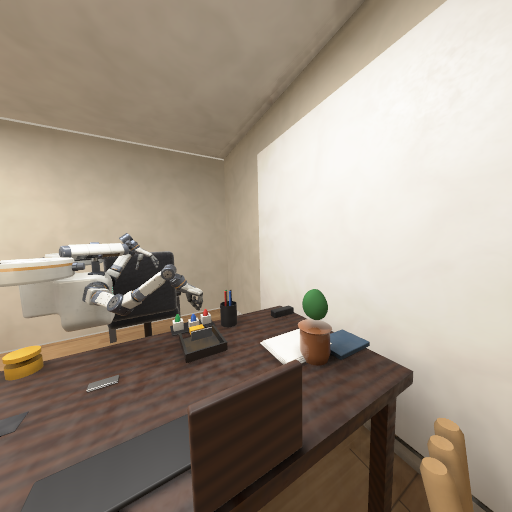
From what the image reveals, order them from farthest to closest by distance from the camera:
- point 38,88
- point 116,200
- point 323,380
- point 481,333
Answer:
point 116,200
point 38,88
point 481,333
point 323,380

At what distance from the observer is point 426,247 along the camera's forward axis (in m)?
0.879

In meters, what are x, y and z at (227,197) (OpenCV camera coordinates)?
(-0.486, -0.998, 3.227)

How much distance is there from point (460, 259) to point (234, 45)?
1.911m

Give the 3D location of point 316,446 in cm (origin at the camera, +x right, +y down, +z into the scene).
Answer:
(15.1, 47.7, 47.3)

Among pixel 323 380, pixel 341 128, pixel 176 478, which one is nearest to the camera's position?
pixel 176 478

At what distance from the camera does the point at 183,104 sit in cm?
193.1

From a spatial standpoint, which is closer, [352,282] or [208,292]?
[352,282]

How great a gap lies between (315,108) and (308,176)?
466 mm

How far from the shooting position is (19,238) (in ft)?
7.468

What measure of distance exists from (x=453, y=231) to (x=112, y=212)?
3482 mm

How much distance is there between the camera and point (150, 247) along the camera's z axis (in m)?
2.952

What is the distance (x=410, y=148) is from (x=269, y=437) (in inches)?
49.50

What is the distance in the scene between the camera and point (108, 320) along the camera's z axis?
43.00 inches

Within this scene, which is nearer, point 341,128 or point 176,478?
point 176,478

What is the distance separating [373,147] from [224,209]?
9.006ft

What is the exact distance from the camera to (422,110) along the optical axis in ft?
2.818

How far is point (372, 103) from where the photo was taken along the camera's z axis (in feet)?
3.418

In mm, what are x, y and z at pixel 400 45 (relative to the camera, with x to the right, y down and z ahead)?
(699, -1018, 914)

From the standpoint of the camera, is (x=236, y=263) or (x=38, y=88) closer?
(x=38, y=88)

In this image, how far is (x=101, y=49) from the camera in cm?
136.1

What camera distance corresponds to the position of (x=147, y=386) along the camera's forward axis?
0.678 meters

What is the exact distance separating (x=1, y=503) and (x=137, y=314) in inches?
54.95
